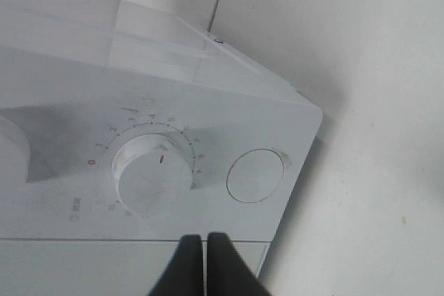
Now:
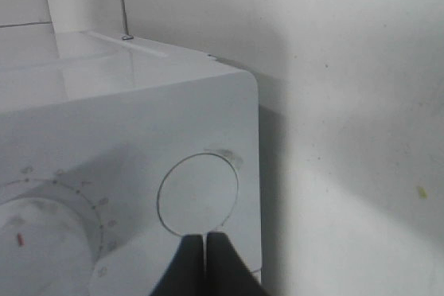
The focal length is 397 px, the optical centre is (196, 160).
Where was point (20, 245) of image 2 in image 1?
[160, 162]
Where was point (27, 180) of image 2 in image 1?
[168, 125]
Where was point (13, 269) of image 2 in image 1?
[146, 175]
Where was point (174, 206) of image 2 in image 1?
[239, 176]
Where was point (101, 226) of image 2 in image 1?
[193, 171]
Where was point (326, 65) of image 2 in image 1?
[372, 124]
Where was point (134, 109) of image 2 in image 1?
[246, 106]
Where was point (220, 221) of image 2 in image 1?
[260, 198]
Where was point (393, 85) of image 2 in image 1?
[410, 153]
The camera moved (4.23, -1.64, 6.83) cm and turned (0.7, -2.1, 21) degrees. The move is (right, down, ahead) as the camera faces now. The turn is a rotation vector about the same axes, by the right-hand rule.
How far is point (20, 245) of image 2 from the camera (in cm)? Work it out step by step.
In image 1: (160, 162)
Lens distortion: small
Corrected for the turn = (160, 162) rotated by (-0.7, 2.1, -21) degrees = (178, 177)
Shift in x = 178 - 20 = 158 px
Pixels from centre = 178 - 196 = -18 px
Depth = (focal length * move right - pixels from centre * move ahead) / shift = (397 * 4.23 - (-18) * 6.83) / 158 = (1679.31 - (-122.94)) / 158 = 1802.25 / 158 = 11.4 cm
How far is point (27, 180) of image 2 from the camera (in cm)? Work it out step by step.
In image 1: (168, 125)
Lens distortion: small
Corrected for the turn = (168, 125) rotated by (-0.7, 2.1, -21) degrees = (173, 140)
Shift in x = 173 - 27 = 146 px
Pixels from centre = 173 - 196 = -23 px
Depth = (focal length * move right - pixels from centre * move ahead) / shift = (397 * 4.23 - (-23) * 6.83) / 146 = (1679.31 - (-157.09)) / 146 = 1836.4 / 146 = 12.6 cm
